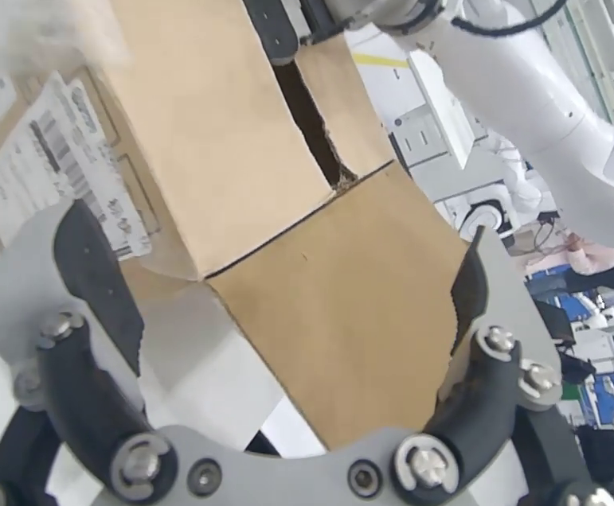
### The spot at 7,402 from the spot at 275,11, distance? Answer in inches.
11.3 in

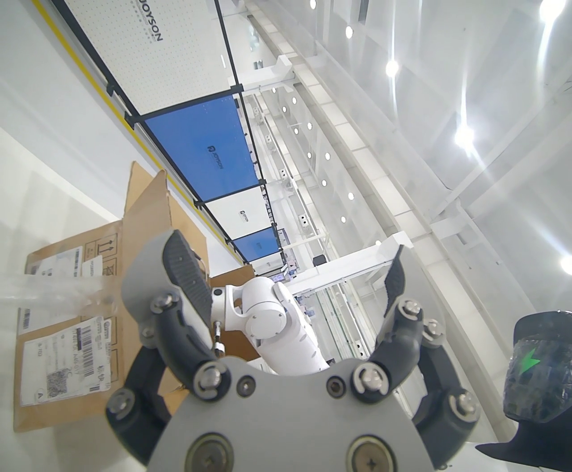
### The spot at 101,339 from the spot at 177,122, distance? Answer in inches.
100.4 in

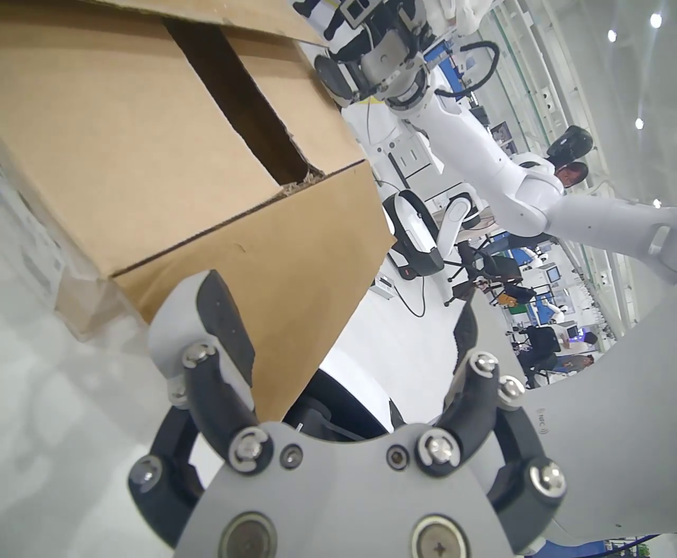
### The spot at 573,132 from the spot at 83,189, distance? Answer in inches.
84.4 in

